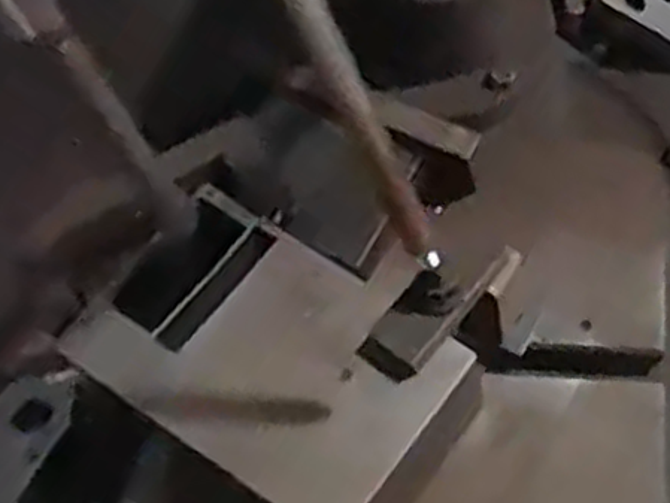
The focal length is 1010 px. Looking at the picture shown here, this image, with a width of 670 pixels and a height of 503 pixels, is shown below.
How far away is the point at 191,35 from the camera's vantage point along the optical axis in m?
0.847

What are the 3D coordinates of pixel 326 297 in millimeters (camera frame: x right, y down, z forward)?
(-1, 25, 543)

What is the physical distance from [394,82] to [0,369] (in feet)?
1.040

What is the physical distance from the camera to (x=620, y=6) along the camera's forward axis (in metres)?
0.716

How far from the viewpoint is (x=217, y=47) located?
2.818 ft

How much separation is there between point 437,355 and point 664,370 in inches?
6.28

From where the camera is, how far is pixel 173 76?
2.807ft

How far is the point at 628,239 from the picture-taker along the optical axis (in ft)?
2.001

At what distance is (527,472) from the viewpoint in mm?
558

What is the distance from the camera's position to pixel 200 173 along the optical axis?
1.899ft

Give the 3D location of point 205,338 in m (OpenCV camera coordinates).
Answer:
(-0.061, 0.045, 0.546)

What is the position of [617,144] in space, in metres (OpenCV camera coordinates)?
(0.189, -0.073, 0.654)

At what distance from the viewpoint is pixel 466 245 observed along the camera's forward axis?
2.016 ft

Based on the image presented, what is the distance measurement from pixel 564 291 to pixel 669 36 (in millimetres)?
250

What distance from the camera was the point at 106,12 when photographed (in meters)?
0.819
